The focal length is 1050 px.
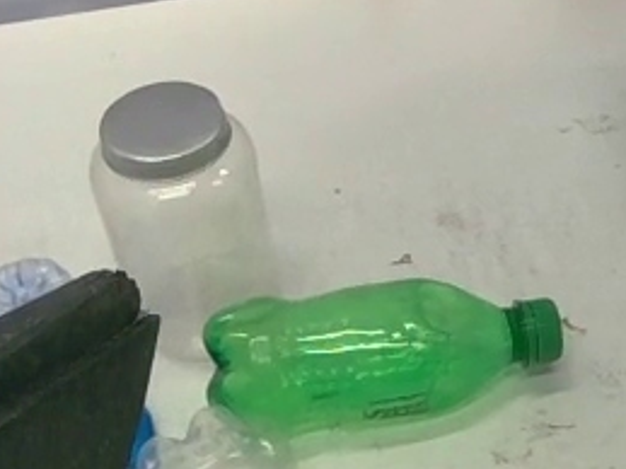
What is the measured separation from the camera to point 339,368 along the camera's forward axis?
1.505ft

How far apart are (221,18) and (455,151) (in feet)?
0.675

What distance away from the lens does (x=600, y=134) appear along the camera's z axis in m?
0.612

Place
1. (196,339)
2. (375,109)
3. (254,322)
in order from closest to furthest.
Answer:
(254,322)
(196,339)
(375,109)

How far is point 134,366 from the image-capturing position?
15.0 centimetres

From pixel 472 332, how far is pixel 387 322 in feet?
0.130

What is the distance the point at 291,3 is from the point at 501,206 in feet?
0.785

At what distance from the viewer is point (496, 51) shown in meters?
0.675

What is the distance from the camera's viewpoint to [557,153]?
1.984 feet

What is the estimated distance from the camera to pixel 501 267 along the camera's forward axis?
0.550 m

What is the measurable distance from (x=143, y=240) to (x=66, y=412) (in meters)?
0.343

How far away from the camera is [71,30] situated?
0.726 m

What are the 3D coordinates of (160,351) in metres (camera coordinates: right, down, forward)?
(-0.071, 0.056, 0.528)

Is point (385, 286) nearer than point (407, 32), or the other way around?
point (385, 286)

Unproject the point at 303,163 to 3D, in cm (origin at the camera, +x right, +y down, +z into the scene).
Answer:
(-0.4, -4.2, 61.8)

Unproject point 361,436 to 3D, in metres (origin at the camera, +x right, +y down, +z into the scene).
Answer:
(0.024, 0.092, 0.489)

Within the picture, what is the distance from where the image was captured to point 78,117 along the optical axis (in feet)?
2.179

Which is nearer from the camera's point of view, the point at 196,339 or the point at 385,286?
the point at 385,286

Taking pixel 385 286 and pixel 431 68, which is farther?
pixel 431 68

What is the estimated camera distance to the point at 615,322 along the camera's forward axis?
517 millimetres

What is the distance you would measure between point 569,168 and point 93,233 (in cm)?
26.9

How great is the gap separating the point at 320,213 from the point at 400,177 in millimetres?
52

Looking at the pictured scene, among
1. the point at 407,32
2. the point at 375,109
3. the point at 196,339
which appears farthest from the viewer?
the point at 407,32
